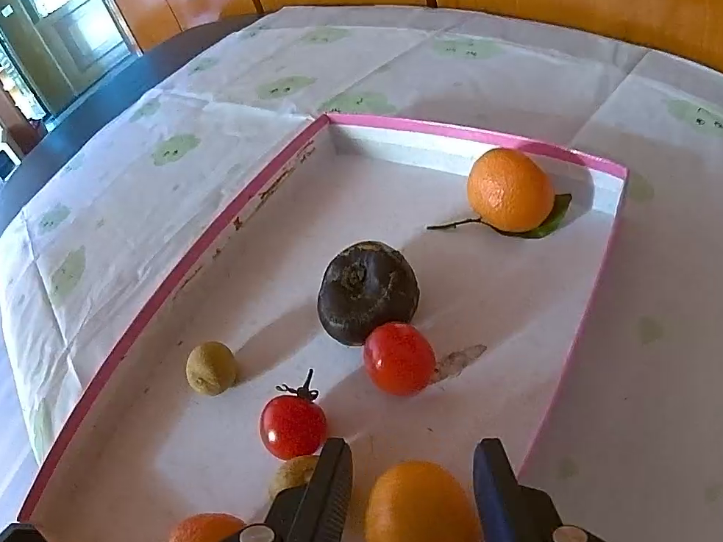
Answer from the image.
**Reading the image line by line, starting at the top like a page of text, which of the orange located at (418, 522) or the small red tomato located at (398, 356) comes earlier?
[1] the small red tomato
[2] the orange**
1

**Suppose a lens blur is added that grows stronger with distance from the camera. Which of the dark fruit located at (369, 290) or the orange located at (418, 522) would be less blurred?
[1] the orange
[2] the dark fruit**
1

